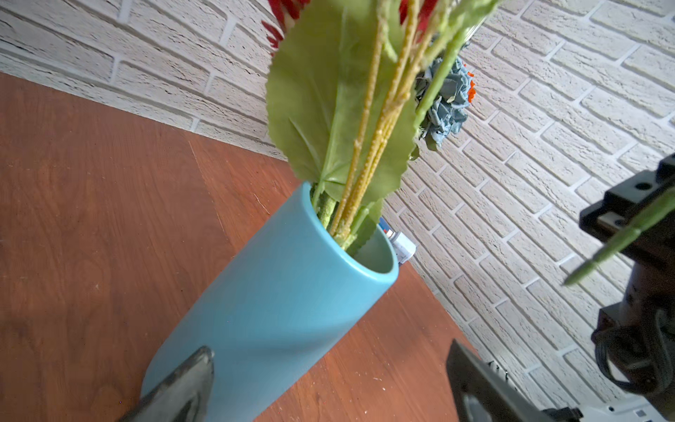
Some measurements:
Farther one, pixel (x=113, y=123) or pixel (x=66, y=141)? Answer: Pixel (x=113, y=123).
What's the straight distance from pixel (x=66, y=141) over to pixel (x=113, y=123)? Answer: ~82 millimeters.
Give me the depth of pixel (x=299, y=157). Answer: ~120 millimeters.
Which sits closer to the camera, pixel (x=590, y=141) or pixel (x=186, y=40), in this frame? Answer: Pixel (x=186, y=40).
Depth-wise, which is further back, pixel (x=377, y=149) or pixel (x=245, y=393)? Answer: Pixel (x=245, y=393).
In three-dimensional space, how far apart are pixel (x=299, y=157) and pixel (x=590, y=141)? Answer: ~776 millimeters.
